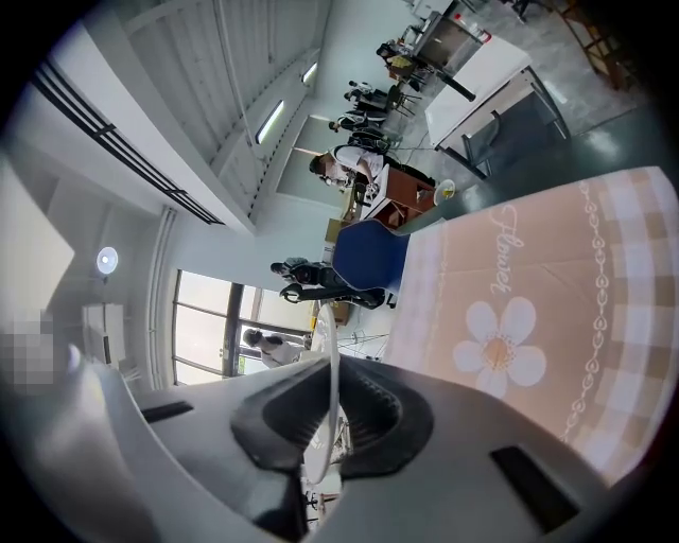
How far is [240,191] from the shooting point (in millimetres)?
2504

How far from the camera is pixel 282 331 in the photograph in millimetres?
3660

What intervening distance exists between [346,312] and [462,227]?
2.807 meters

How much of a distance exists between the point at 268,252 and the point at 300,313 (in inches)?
63.67

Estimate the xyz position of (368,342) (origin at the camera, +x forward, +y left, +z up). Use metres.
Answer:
(2.031, -0.385, -0.861)

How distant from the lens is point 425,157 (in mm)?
1771

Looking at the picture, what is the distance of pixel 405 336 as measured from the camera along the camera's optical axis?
0.419 m

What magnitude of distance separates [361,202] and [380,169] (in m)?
0.421

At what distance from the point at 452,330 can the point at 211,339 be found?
15.620 feet

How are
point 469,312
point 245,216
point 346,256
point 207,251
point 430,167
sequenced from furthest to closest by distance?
1. point 207,251
2. point 245,216
3. point 430,167
4. point 346,256
5. point 469,312

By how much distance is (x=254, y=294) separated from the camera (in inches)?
140.57

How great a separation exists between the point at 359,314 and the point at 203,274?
3554 millimetres

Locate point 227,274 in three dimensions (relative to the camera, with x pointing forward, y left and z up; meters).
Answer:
(3.196, 2.528, 0.073)

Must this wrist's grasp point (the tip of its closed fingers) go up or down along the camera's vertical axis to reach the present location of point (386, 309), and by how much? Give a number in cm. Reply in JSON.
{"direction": "down", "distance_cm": 32.1}

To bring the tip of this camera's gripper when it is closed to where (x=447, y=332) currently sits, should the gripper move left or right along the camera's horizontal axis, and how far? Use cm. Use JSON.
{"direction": "right", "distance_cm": 23.4}

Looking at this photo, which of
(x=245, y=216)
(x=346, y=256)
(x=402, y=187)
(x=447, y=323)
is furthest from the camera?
(x=245, y=216)

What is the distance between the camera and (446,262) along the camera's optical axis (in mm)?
338

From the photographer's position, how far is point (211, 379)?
122.80 inches

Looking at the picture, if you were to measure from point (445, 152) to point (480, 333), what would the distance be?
100.6cm

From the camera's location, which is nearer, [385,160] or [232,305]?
[385,160]

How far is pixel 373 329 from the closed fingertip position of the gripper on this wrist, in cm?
202.1

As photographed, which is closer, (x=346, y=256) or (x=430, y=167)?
(x=346, y=256)

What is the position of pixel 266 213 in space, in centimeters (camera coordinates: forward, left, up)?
(340.3, 169.4, 148.3)

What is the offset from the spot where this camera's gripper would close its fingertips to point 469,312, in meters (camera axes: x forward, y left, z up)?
(0.147, -0.254, -0.014)

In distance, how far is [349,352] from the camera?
2499mm

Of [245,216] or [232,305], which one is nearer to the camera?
[245,216]

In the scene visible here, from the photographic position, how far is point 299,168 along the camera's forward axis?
12.062 ft
